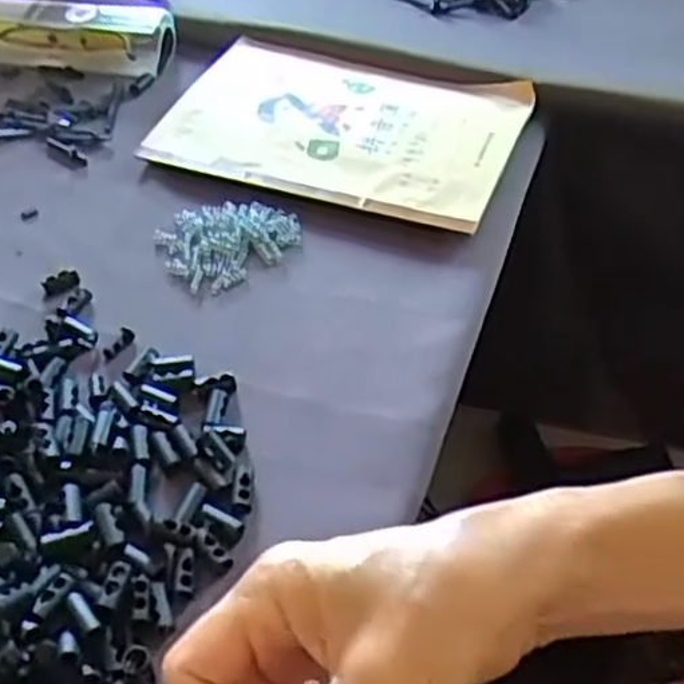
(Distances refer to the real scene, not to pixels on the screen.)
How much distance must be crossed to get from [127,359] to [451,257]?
0.172m

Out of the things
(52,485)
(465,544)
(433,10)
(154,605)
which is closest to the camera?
(465,544)

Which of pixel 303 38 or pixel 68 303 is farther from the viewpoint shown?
pixel 303 38

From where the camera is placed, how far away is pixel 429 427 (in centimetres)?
39.8

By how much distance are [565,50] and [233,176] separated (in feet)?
0.935

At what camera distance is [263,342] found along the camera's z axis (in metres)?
0.434

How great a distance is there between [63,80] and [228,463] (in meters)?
0.355

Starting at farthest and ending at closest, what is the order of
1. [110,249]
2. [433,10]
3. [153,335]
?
1. [433,10]
2. [110,249]
3. [153,335]

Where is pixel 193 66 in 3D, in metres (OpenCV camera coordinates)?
(-0.106, -0.196, 0.625)

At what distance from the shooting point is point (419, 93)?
1.846 feet

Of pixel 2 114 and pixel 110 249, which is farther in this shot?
pixel 2 114

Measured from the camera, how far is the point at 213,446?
38.6cm

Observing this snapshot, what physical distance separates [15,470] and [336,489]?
13.0 cm

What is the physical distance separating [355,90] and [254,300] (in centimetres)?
18.8

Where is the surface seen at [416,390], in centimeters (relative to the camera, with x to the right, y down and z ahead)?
(3.4, 2.1, 41.4)

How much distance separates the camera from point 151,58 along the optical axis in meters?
0.607

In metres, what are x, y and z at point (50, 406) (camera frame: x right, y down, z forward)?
(-0.129, 0.028, 0.405)

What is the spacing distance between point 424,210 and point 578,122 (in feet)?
0.540

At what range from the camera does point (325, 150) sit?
1.715 feet

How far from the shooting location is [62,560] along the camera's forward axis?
0.349 m

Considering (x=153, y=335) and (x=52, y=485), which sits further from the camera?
(x=153, y=335)

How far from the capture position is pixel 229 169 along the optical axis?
0.519m

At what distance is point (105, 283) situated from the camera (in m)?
0.467
